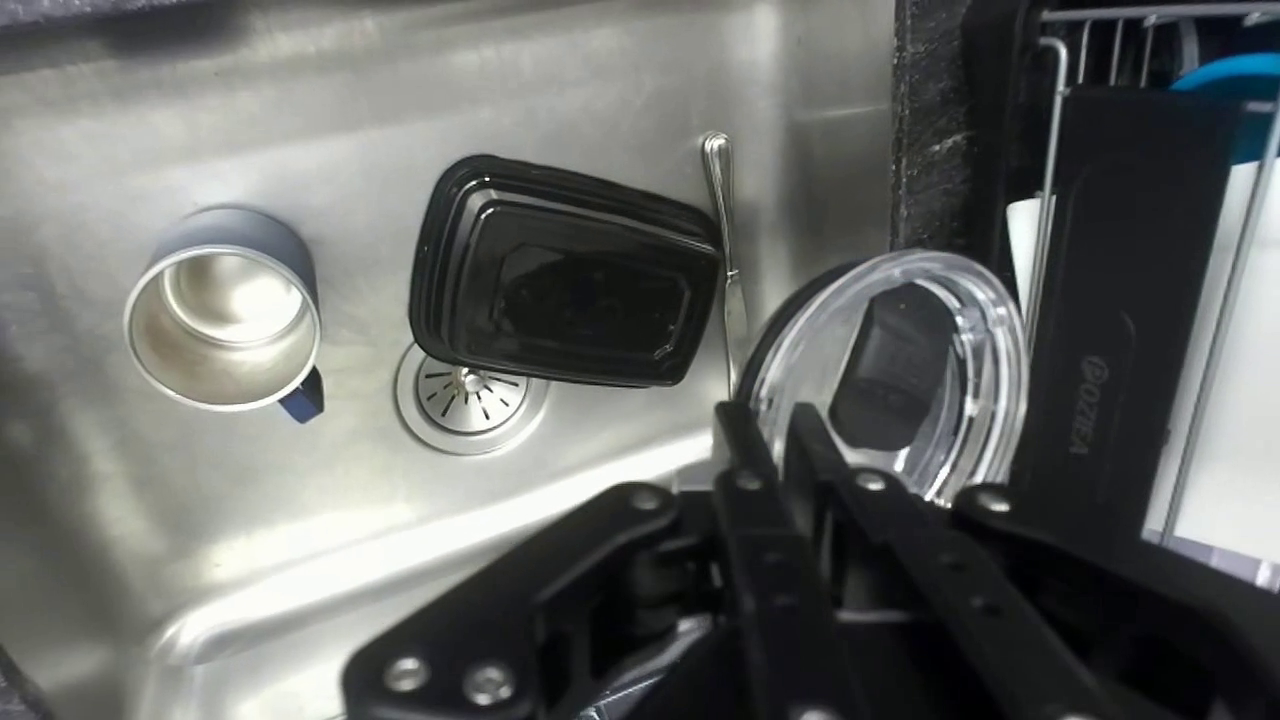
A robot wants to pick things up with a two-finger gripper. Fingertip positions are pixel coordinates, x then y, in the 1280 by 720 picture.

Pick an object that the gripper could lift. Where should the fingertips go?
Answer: [[208, 203], [244, 285]]

